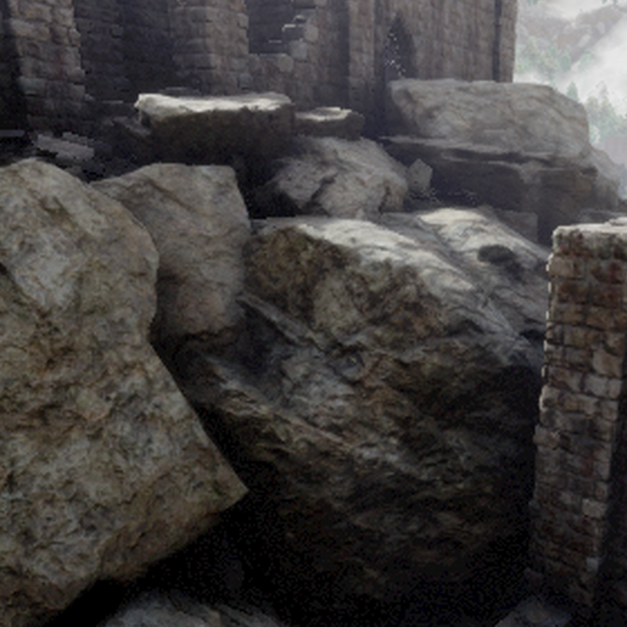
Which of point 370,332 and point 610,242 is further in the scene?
point 370,332

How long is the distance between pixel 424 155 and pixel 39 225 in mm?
12246

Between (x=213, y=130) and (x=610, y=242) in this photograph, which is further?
(x=213, y=130)

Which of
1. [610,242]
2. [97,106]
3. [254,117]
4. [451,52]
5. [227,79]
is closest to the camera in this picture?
[610,242]

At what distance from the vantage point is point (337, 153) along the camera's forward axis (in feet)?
61.0

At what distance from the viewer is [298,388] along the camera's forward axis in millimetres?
12326

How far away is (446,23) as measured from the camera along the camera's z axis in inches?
1086

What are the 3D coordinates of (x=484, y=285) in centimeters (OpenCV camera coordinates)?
(359, -55, 1486)

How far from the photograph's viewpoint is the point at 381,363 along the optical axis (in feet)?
40.1

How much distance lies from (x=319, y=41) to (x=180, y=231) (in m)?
11.4

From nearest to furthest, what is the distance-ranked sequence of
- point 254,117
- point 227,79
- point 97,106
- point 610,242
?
point 610,242
point 254,117
point 97,106
point 227,79

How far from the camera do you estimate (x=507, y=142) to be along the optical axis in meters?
22.8

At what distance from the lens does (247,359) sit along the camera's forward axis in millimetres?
13362

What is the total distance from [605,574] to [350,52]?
17.6 m

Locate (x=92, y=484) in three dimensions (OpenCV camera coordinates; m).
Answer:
(-3.01, 2.47, 10.57)

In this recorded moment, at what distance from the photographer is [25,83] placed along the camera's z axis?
1647 centimetres

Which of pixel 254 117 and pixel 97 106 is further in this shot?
pixel 97 106

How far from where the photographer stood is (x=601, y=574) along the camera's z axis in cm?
1051

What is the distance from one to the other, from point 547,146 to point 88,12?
13466 millimetres

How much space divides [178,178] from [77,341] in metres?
3.94

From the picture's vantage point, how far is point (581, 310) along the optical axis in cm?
1006

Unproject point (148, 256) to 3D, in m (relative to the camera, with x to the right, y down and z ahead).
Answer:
(-2.45, -0.76, 12.40)

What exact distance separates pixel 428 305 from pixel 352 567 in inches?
191
